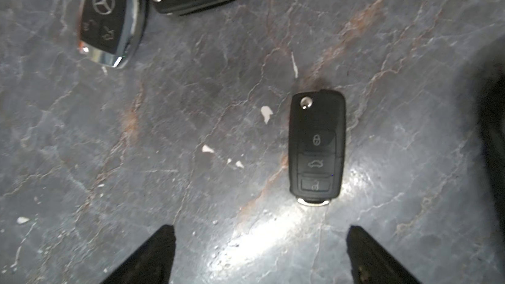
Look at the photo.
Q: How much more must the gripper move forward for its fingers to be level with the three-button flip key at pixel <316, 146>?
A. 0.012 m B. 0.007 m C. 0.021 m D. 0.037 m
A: D. 0.037 m
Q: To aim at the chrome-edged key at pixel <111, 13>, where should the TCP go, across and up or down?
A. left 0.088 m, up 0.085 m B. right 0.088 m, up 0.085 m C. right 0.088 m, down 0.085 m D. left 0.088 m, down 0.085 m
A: A. left 0.088 m, up 0.085 m
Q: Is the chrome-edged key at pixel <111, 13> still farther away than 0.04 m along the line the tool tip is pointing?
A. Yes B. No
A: A. Yes
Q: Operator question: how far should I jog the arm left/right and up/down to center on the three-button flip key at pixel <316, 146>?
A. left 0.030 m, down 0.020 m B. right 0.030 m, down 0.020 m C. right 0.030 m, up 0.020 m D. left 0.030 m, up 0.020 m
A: C. right 0.030 m, up 0.020 m
